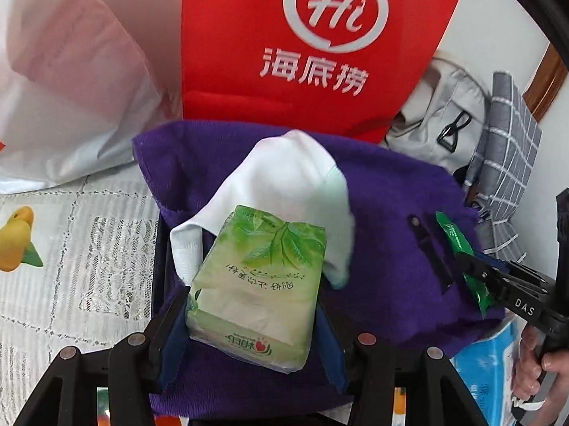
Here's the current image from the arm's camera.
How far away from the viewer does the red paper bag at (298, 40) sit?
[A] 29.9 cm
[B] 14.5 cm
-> B
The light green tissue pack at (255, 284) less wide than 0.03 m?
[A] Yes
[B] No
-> B
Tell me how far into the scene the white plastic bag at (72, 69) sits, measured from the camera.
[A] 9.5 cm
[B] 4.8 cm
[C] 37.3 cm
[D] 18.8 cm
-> A
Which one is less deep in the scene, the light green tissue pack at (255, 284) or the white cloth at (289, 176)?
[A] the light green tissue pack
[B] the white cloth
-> A
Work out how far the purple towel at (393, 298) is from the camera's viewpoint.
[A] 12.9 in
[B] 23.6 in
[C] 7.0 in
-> C
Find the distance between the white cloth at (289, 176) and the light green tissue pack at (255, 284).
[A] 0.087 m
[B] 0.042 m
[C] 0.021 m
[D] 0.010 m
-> A
